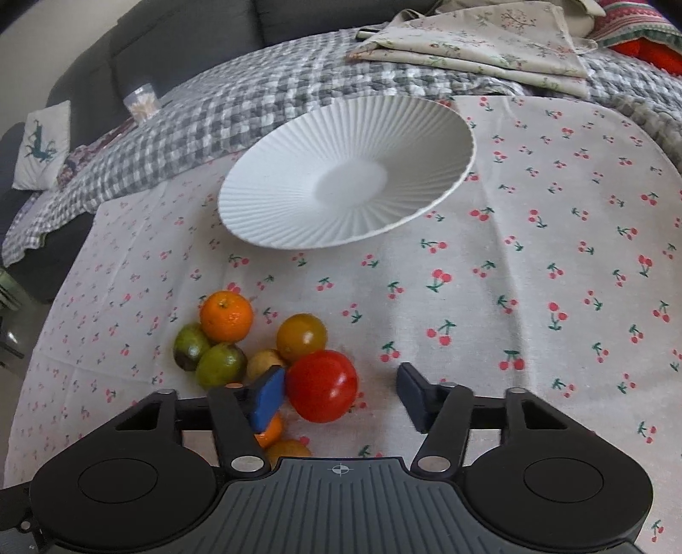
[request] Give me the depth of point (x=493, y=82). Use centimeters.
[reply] around 26.3 cm
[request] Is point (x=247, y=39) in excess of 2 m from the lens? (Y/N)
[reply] N
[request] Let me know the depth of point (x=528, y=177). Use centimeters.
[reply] around 21.6 cm
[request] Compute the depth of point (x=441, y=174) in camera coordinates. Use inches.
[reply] around 7.8 in
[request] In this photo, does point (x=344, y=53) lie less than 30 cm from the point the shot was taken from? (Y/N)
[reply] N
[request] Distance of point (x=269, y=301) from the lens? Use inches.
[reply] around 8.8 in
